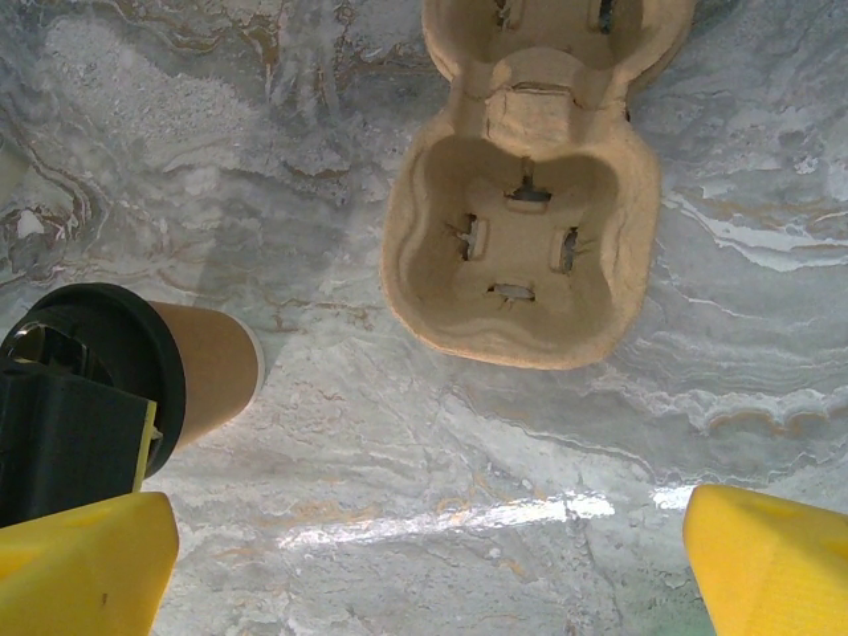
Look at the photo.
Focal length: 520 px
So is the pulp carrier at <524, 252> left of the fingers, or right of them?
right
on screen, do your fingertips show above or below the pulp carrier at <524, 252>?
below
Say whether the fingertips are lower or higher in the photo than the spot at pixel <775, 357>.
lower
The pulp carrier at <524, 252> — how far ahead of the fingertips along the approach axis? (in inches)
roughly 6.5 in
